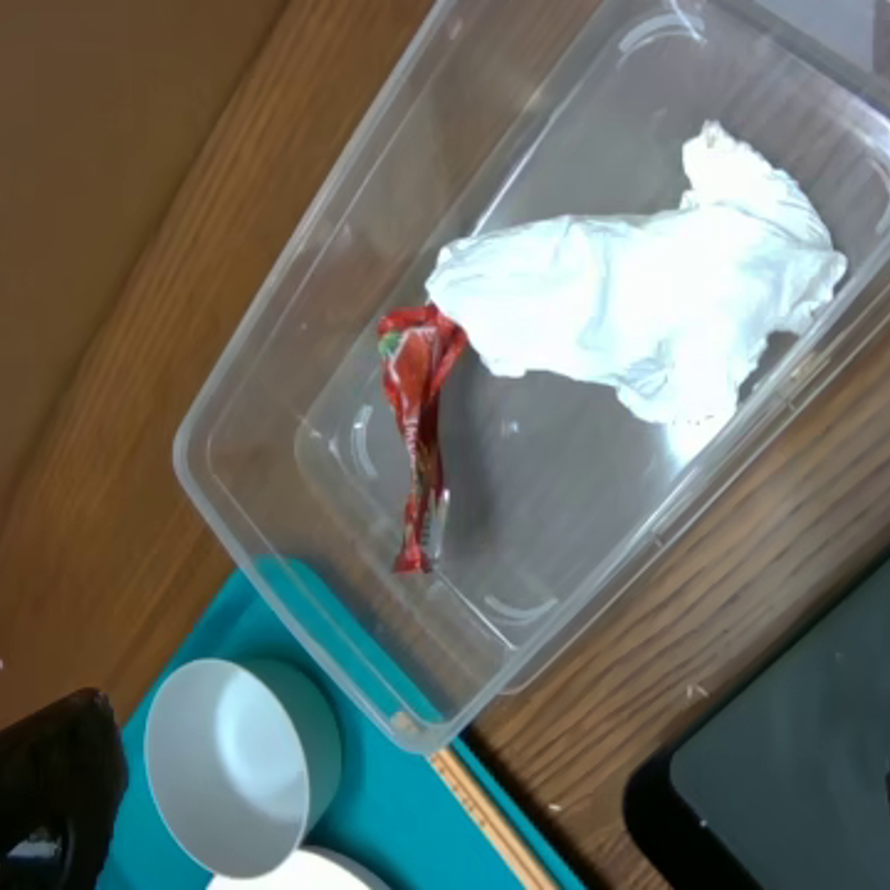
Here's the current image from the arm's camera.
- Given a maximum fingertip travel of 0.2 m, is the teal tray at (396,824) within reach of the gripper?
- No.
- Answer left or right: which side of the hand is the red wrapper at (419,334) on in the photo?
- Left.
- In image coordinates, is the white tissue at (634,305) located right or left of the teal tray at (396,824)?
- Right.
- can you tell me if the teal tray at (396,824) is down or up from the red wrapper at (419,334) in the picture?
- Down.
- Answer down or up: on screen, which way is the white tissue at (634,305) from the teal tray at (396,824)?
- Up.
